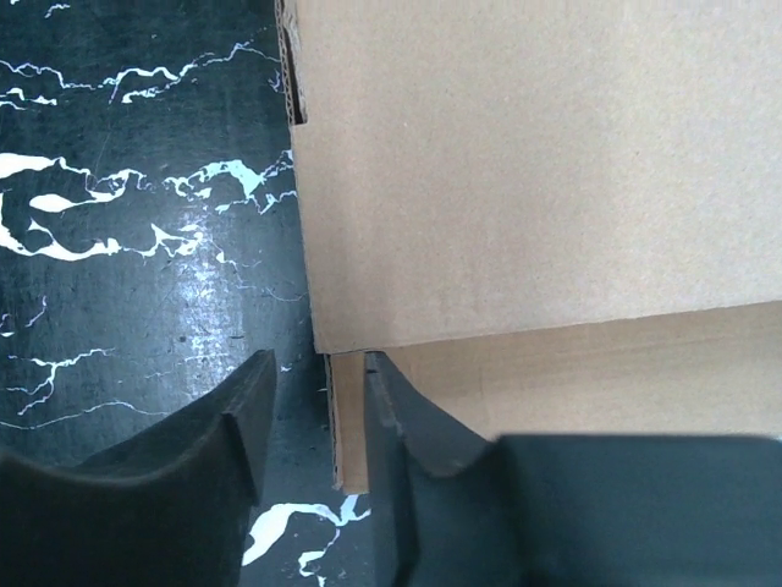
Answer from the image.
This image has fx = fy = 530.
forward gripper travel left to the box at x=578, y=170 ... 1.2 inches
side offset from the jaws to the box ... 2.7 inches right
